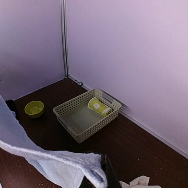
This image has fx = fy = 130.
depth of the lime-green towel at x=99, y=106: 0.703 m
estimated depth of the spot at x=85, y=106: 0.775 m
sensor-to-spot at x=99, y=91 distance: 0.762 m
